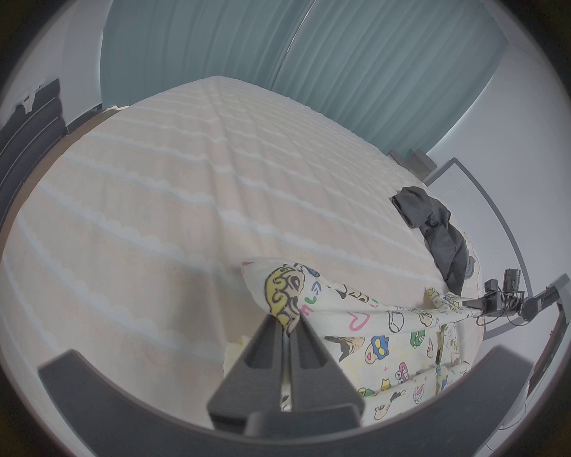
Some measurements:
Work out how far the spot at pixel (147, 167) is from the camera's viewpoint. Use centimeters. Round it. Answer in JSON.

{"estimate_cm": 17}

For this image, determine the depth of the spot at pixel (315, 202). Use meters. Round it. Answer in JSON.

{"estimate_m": 0.28}

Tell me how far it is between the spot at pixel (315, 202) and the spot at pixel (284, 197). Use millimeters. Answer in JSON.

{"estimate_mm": 64}

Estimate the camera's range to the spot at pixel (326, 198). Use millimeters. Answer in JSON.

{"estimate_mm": 299}

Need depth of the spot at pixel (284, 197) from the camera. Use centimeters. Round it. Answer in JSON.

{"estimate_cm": 25}

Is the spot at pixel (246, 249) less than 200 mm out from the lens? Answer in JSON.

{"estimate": true}

